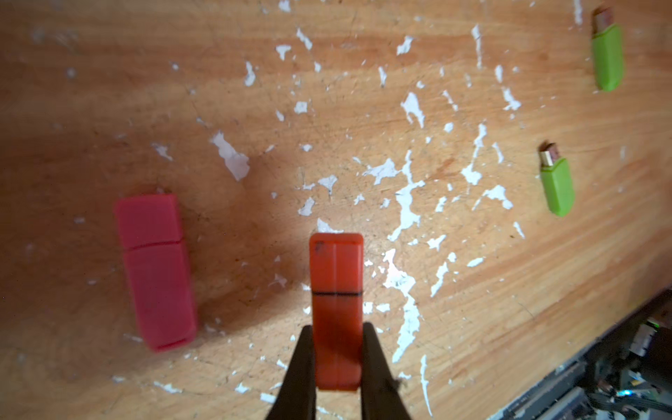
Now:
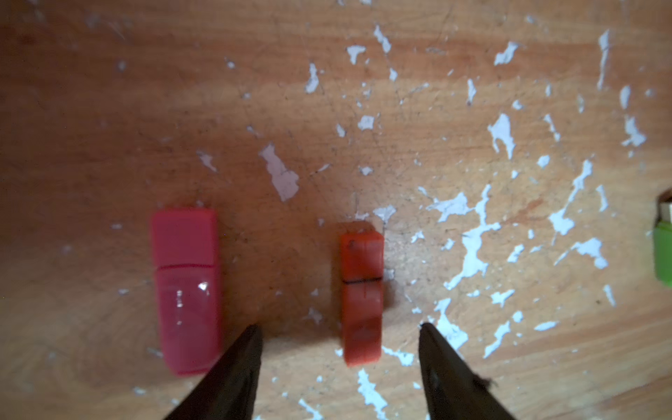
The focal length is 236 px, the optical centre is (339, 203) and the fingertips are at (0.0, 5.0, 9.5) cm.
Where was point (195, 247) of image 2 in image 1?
[160, 227]
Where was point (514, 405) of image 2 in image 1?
[462, 335]
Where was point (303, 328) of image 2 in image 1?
[271, 293]
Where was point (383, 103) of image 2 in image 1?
[313, 90]
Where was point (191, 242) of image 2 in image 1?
[156, 222]
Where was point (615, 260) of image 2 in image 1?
[517, 201]
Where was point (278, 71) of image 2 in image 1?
[219, 70]
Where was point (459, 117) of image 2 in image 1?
[376, 98]
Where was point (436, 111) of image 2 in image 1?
[358, 94]
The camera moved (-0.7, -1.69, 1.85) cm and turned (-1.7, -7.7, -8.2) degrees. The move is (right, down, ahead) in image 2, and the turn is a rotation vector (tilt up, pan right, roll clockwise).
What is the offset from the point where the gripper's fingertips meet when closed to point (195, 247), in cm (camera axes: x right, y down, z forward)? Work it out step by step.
Match in image 1: (160, 227)
Lens distortion: small
With the camera's turn undone = (160, 227) rotated by (1.7, 7.7, 8.2) degrees = (205, 197)
Parallax in y = 197 − 247 = -50 px
Pixels from centre = 197 − 203 = -6 px
Depth = (focal length × move down − pixels from centre × move ahead) ÷ parallax = (236 × (-1.69) − (-6) × 1.85) ÷ (-50) = (-398.84 − (-11.1)) ÷ (-50) = -387.74 ÷ (-50) = 7.8 cm
Right of the camera = (x − centre x) × depth ÷ focal length = (195 − 339) × 7.8 ÷ 236 = -4.8 cm
Down from the camera = (y − centre y) × depth ÷ focal length = (247 − 203) × 7.8 ÷ 236 = 1.5 cm
Offset = (right, down, depth) − fingertips = (-4.8, 1.5, 7.8) − (0.0, 5.0, 9.5) = (-4.8, -3.5, -1.7) cm
Between the fingers? no
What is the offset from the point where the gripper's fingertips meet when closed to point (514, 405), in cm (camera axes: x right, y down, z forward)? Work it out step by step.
Match in image 1: (462, 335)
Lens distortion: small
With the camera's turn undone = (462, 335) rotated by (1.7, 7.7, 8.2) degrees = (481, 355)
Parallax in y = 355 − 405 = -50 px
Pixels from centre = 355 − 203 = 152 px
Depth = (focal length × move down − pixels from centre × move ahead) ÷ parallax = (236 × (-1.69) − 152 × 1.85) ÷ (-50) = (-398.84 − 281.2) ÷ (-50) = -680.04 ÷ (-50) = 13.6 cm
Right of the camera ≈ 10.1 cm
Down from the camera ≈ 11.0 cm
Offset = (right, down, depth) − fingertips = (10.1, 11.0, 13.6) − (0.0, 5.0, 9.5) = (10.1, 6.0, 4.1) cm
Between the fingers? no
